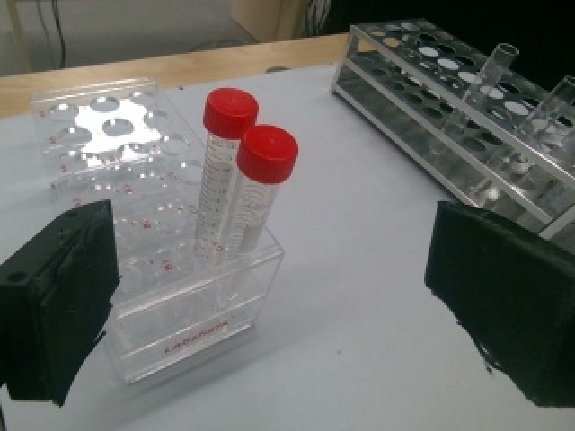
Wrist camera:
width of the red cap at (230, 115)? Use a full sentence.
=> A gripper closing on the red cap at (230, 115) needs an opening of about 2.0 centimeters.
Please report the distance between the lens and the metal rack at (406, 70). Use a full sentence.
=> The camera is separated from the metal rack at (406, 70) by 33.5 centimeters.
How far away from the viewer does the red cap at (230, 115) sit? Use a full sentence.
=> The depth of the red cap at (230, 115) is 14.7 centimeters.
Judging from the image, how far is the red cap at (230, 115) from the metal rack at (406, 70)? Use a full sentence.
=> The red cap at (230, 115) and the metal rack at (406, 70) are 25.7 centimeters apart.
